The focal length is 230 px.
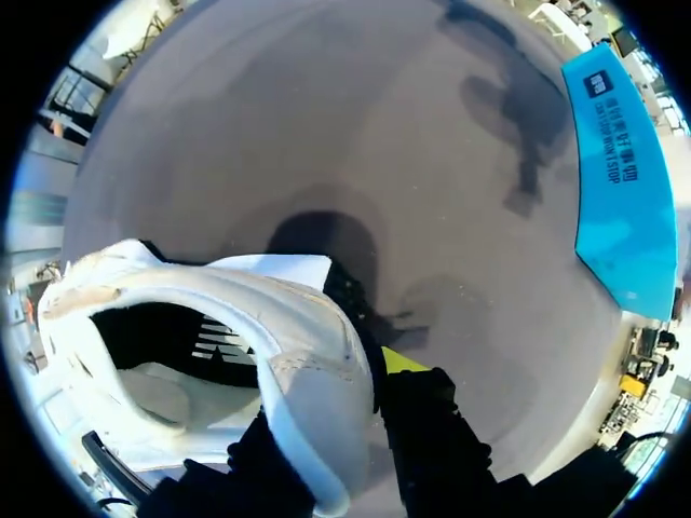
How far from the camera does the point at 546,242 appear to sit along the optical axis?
0.524ft

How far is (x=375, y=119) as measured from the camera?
0.135 metres

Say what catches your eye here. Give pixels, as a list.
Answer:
- pale insole (162, 393)

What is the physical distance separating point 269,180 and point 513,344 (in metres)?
0.237

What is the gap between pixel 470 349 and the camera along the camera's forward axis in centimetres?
15.8

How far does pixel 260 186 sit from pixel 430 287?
131mm

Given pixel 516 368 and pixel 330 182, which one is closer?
pixel 330 182

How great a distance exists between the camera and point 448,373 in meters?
0.158

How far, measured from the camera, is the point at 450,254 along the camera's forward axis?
0.149 metres

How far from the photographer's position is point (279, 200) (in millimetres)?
133

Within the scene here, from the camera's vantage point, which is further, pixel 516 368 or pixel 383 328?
pixel 516 368

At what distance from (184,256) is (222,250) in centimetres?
3.6

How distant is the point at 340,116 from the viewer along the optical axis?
0.132m

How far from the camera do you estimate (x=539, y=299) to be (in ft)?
0.537

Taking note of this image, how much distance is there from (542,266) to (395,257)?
146mm

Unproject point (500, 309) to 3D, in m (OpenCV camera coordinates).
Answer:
(0.114, 0.036, 0.158)

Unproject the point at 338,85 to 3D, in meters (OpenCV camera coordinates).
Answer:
(-0.017, -0.133, 0.130)
